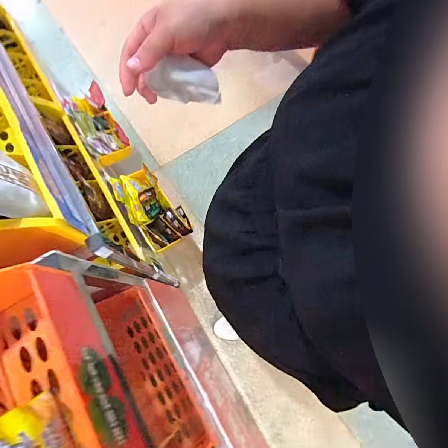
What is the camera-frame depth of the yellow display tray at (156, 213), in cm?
96.3
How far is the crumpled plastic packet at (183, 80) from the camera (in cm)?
32.7
